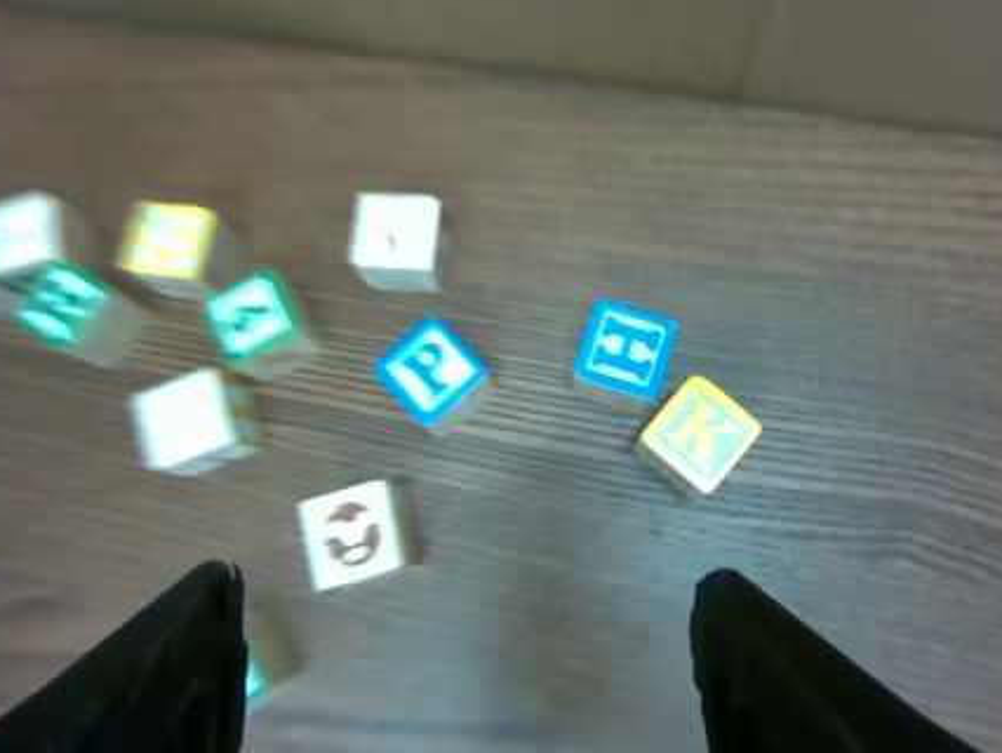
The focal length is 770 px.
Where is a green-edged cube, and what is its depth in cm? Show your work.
Location: (255, 314)
Edge pixels: (239, 283), (284, 374)
Span in pixels = sqrt((284 - 239)^2 + (374 - 283)^2) = 102 px
Real span ≈ 3.9 cm
Distance = focal length * real span / span in pixels = 770 * 3.9 / 102 = 29.4 cm
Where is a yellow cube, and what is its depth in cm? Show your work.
Location: (699, 434)
Edge pixels: (666, 476), (730, 398)
Span in pixels = sqrt((730 - 666)^2 + (476 - 398)^2) = 101 px
Real span ≈ 3.4 cm
Distance = focal length * real span / span in pixels = 770 * 3.4 / 101 = 25.9 cm
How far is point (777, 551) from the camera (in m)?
0.269
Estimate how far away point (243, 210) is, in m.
0.335
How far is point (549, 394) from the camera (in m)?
0.295
